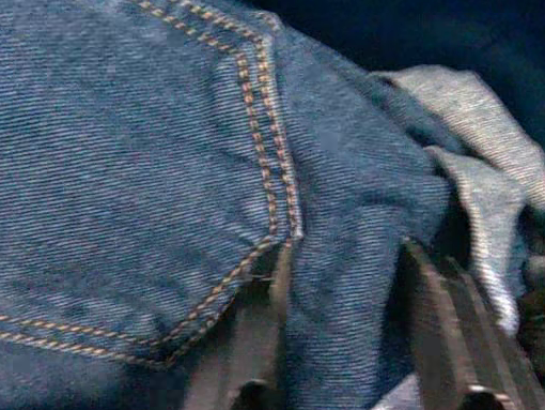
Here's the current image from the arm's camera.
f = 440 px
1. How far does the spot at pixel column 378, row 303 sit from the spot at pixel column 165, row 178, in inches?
2.1 in
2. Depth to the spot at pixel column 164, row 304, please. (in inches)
3.9 in
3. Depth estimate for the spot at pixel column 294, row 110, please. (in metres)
0.099 m
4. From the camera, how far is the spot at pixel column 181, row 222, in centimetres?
9.7 cm
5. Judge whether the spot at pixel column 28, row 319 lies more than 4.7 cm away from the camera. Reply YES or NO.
YES
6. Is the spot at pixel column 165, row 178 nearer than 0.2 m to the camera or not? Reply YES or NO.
YES
